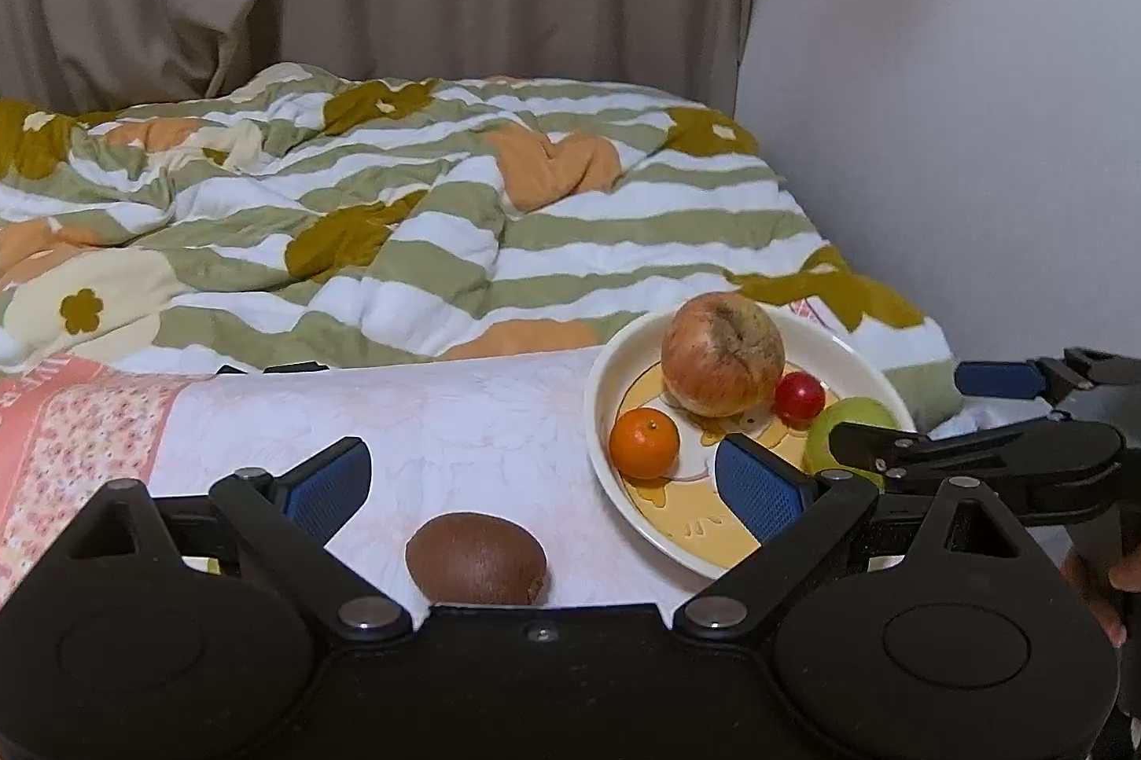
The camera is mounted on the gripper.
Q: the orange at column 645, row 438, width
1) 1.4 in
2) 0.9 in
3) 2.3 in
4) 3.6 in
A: 1) 1.4 in
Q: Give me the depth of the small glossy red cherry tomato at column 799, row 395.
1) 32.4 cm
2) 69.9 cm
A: 1) 32.4 cm
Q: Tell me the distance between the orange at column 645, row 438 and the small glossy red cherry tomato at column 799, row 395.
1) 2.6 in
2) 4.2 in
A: 2) 4.2 in
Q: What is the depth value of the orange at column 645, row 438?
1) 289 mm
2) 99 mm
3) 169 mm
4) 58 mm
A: 1) 289 mm
